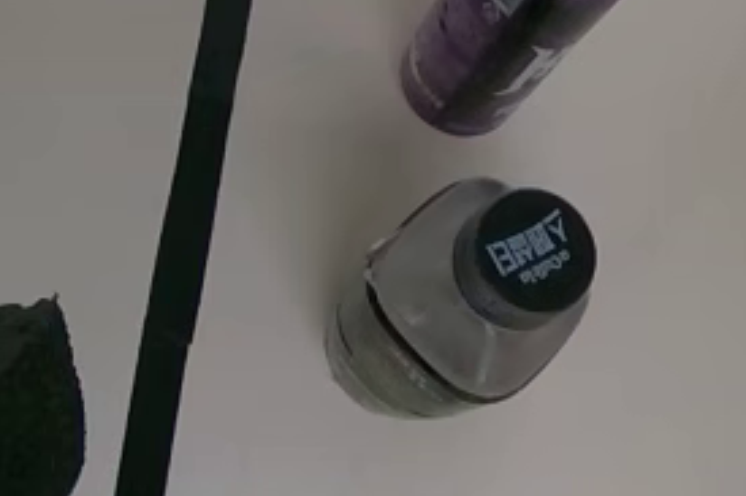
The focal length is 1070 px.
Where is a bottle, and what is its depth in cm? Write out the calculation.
Position in the image: (459, 307)
Opposite edges: (394, 234), (536, 376)
Size in pixels = sqrt((536 - 394)^2 + (376 - 234)^2) = 201 px
Physical size ≈ 6.5 cm
Depth = focal length * physical size / size in pixels = 1070 * 6.5 / 201 = 34.6 cm
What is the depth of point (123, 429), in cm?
41.3
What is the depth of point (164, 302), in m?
0.430
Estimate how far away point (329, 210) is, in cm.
46.4
